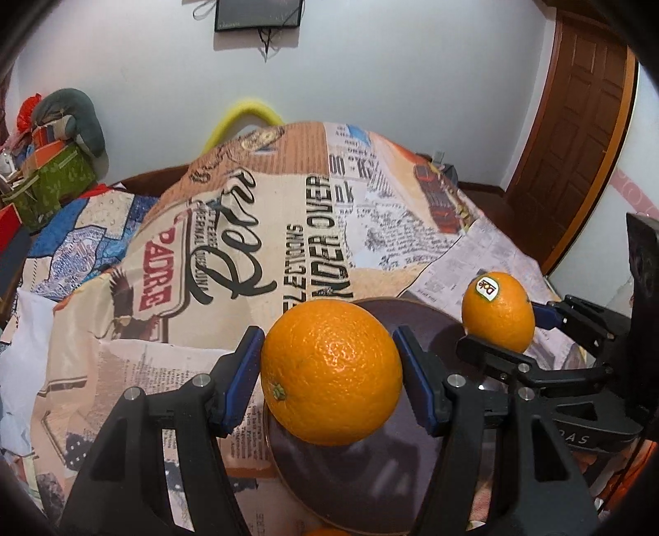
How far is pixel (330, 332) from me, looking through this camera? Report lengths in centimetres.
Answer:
9.0
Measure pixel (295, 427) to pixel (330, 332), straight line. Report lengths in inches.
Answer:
1.7
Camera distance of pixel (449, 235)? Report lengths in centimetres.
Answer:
35.4
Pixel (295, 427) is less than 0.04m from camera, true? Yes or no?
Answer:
no
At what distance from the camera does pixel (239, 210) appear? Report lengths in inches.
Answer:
13.9
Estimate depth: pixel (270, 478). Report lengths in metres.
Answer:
0.121
